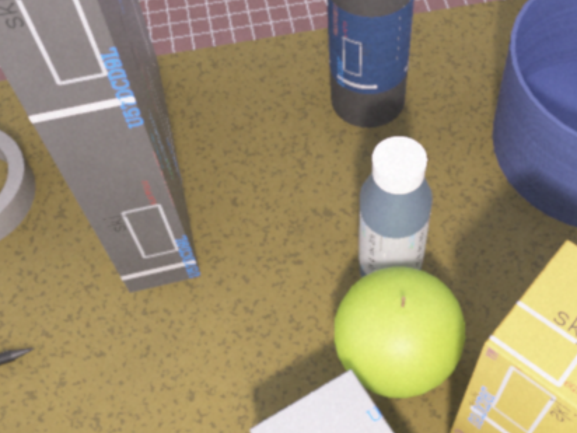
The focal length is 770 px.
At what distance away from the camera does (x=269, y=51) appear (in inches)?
25.99

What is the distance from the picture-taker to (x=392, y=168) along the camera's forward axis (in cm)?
43.2

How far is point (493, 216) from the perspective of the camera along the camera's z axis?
560mm

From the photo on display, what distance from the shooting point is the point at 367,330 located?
446 millimetres

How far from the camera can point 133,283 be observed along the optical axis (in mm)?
538

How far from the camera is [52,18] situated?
0.342 m

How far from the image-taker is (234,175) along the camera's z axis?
59.5 cm
